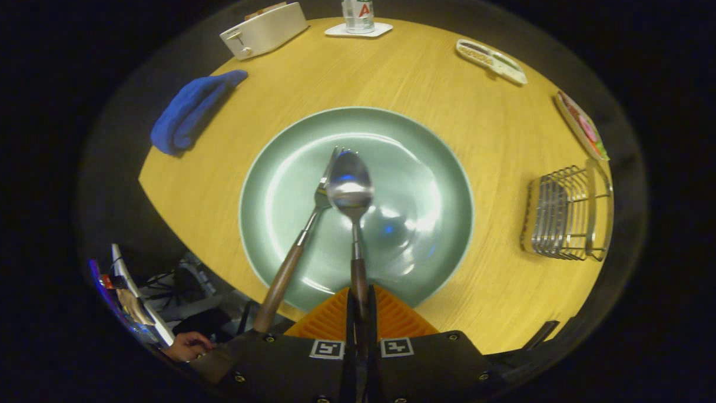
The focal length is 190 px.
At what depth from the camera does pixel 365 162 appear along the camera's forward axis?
179 mm

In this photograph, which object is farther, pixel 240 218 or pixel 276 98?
pixel 276 98

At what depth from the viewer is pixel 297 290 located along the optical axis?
0.492 feet

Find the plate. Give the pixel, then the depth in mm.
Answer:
(430,169), 169 mm

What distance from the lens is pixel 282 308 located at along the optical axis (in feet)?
0.534

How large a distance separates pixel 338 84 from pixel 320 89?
0.082 ft

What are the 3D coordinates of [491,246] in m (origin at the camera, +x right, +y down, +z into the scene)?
(0.137, 0.051, 0.158)

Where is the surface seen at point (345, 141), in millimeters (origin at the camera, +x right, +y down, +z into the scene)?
(-13, -69, 183)

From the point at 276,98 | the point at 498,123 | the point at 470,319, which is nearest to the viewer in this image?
the point at 470,319

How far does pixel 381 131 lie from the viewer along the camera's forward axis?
0.178m

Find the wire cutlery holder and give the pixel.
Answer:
(565,214)

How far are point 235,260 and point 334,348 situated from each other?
17.9 cm

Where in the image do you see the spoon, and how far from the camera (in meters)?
(350, 184), 0.162 meters

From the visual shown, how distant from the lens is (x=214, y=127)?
0.225 metres

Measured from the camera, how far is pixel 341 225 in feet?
0.558

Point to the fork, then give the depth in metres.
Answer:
[301,240], 0.153 metres

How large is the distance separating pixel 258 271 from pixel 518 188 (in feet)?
0.941

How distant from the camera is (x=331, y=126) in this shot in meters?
0.181

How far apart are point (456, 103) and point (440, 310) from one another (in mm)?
275

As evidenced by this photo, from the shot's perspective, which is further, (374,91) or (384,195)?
(374,91)

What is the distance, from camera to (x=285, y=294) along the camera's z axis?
14.1 centimetres
